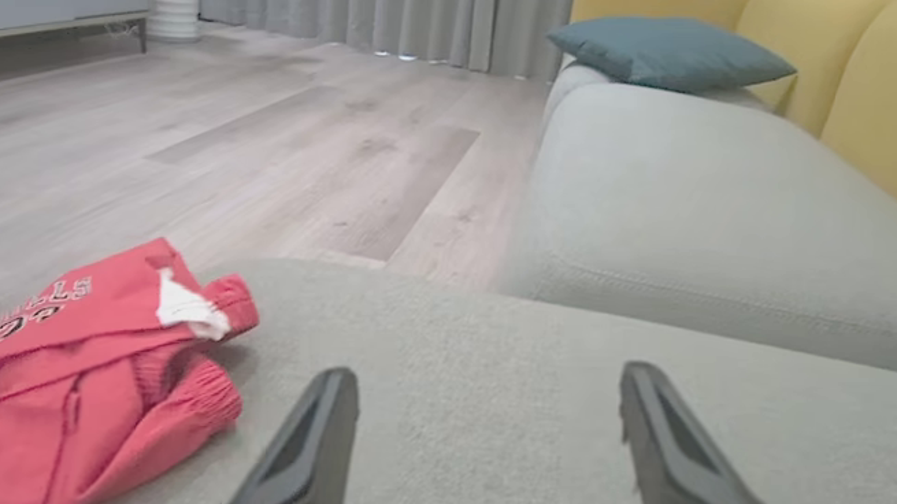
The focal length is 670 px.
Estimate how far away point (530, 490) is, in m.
0.295
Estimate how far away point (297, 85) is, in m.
2.636
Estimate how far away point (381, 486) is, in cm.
28.8
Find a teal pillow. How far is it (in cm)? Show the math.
Position in the image: (677, 54)
Edges: (568, 52), (782, 57)
Size in pixels = √((782 − 568)² + (57 − 52)²) = 214 px
Actual size ≈ 53.9 cm
Depth = focal length × actual size ÷ size in pixels = 670 × 53.9 ÷ 214 = 168.8 cm
